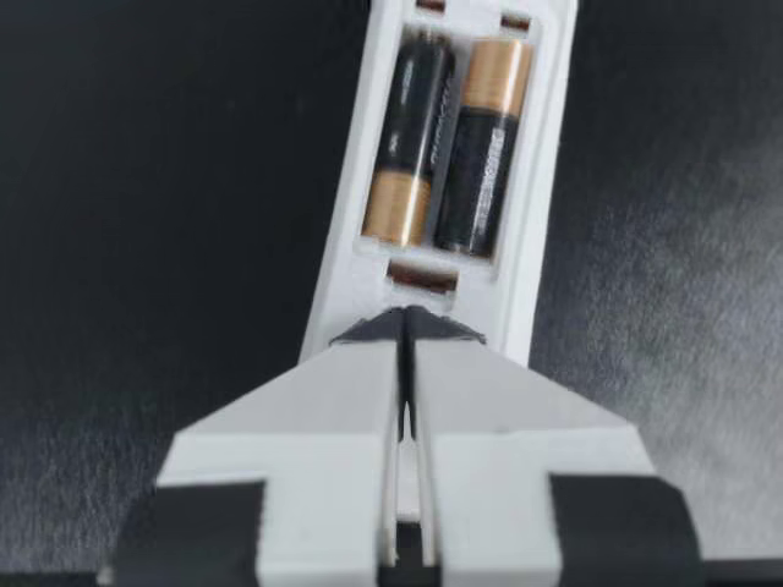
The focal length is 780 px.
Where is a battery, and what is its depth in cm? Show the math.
Pixel: (395, 217)
Edge pixels: (391, 241), (430, 33)
Span in pixels = sqrt((430 - 391)**2 + (241 - 33)**2) = 212 px
Actual span ~ 5.2 cm
Depth = focal length * actual span / span in pixels = 780 * 5.2 / 212 = 19.1 cm
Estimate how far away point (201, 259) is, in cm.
22.6
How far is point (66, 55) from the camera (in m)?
0.225
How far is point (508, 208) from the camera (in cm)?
19.1
